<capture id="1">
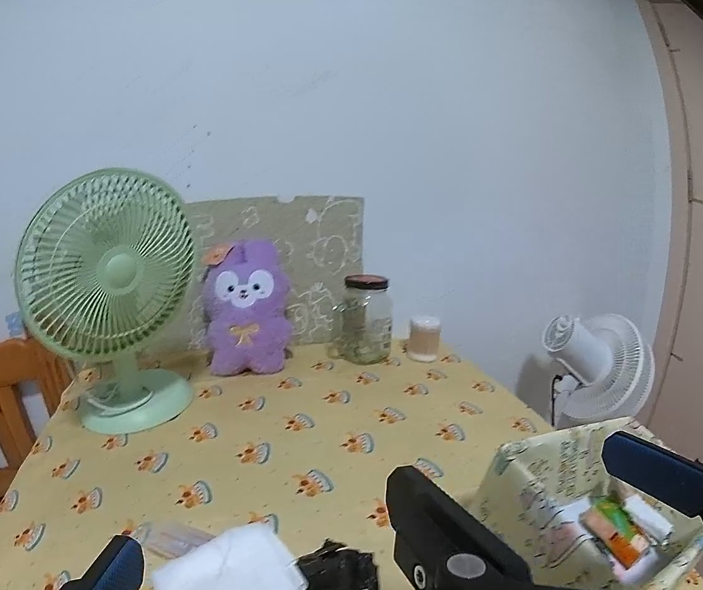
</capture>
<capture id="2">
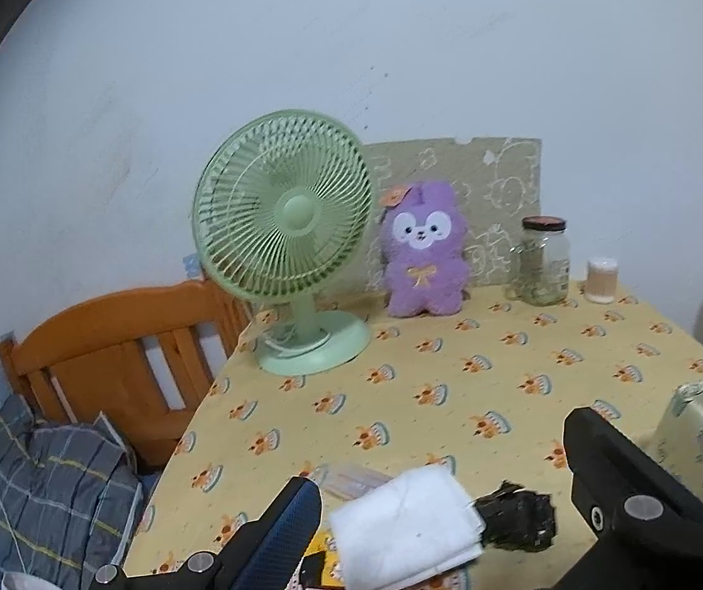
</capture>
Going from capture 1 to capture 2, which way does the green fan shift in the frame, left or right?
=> right
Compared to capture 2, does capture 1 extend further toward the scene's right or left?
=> right
